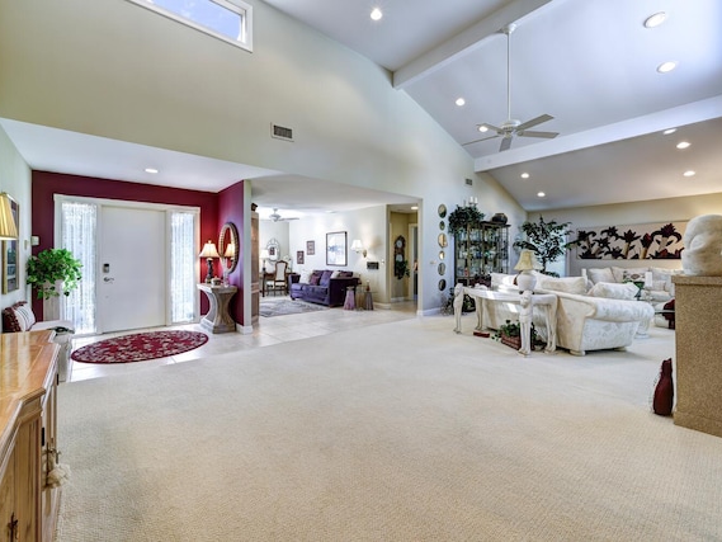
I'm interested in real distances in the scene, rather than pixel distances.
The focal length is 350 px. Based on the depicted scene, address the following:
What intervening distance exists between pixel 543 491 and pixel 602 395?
70.8 inches

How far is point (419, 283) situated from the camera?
7538 mm

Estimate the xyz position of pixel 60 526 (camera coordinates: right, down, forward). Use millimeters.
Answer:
(-1392, 1179, 1553)

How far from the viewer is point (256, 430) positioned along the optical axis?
2.45 meters

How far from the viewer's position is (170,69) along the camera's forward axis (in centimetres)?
404

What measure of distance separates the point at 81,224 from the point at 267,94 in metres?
3.54

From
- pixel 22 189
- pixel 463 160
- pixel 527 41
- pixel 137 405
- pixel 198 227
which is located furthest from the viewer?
pixel 463 160

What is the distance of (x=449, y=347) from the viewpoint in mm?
4785

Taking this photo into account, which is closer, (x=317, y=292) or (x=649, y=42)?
(x=649, y=42)

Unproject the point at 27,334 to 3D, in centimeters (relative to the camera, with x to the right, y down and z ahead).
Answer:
(-180, 34, 180)

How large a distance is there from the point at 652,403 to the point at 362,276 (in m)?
6.75

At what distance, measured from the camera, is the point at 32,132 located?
3428mm

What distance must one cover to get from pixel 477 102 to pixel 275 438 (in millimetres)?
6919

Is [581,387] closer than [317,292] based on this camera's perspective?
Yes

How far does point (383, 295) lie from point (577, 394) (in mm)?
5565

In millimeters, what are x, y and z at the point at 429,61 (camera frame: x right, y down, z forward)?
(1180, -3642, 6054)

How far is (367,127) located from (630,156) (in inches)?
216

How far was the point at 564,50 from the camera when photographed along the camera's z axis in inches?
212

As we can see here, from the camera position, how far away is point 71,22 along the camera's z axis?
3412 millimetres

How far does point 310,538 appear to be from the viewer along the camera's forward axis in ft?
4.98

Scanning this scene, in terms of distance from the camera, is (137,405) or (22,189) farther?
(22,189)

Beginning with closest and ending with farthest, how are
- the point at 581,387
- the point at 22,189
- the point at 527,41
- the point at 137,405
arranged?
1. the point at 137,405
2. the point at 581,387
3. the point at 22,189
4. the point at 527,41

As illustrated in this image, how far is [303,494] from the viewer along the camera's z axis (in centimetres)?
180
